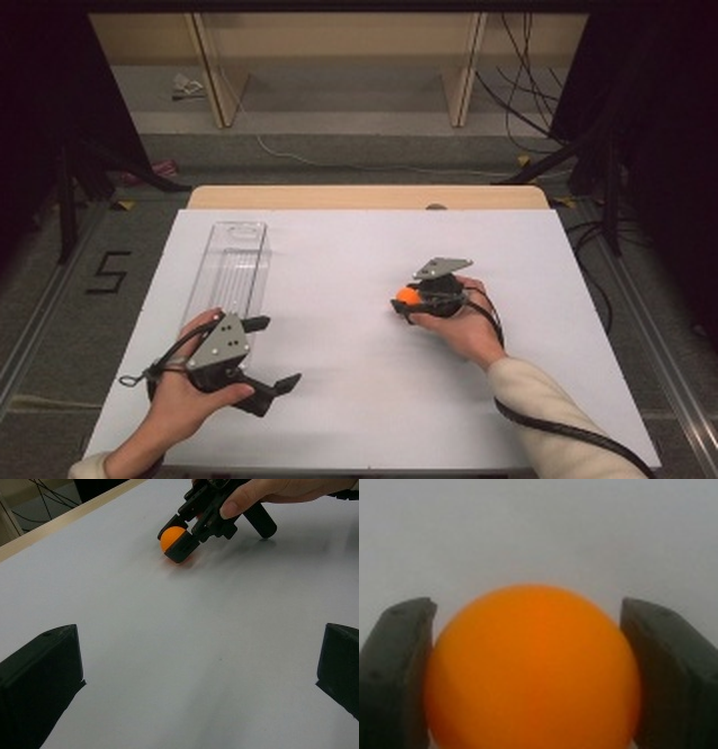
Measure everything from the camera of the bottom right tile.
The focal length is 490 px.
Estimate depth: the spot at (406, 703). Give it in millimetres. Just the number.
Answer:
71
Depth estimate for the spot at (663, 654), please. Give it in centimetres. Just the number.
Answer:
8.2
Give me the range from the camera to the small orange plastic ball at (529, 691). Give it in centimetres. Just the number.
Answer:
7.6
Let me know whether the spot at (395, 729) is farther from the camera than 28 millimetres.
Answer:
Yes.
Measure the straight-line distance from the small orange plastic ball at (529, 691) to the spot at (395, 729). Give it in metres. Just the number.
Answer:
0.021
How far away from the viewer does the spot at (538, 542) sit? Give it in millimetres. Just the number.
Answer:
148
